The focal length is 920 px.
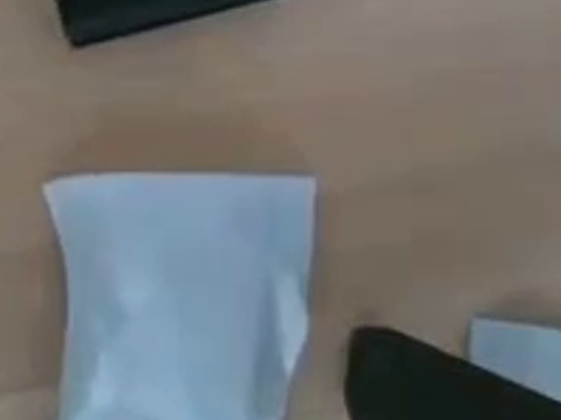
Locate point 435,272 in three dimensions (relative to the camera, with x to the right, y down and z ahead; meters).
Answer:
(0.018, 0.008, 0.119)

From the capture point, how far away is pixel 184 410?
0.113 metres

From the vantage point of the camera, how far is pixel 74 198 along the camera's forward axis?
0.346 feet

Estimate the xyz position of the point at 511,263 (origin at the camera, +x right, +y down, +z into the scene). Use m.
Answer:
(0.027, 0.007, 0.121)

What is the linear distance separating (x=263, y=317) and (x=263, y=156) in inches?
0.75

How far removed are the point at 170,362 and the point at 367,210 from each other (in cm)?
3.0

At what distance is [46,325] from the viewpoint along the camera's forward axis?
0.112m

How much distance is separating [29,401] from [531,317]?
64mm

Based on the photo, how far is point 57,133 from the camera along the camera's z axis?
0.345 feet

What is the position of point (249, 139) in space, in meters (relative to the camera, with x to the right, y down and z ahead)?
(-0.004, -0.008, 0.110)

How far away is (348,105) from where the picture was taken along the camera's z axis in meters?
0.112

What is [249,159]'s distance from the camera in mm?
110

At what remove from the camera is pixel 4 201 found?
10.6 centimetres

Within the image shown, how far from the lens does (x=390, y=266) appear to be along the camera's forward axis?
0.118 m

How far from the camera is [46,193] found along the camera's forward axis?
105 millimetres

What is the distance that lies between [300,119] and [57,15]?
0.031m

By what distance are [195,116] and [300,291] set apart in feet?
0.078
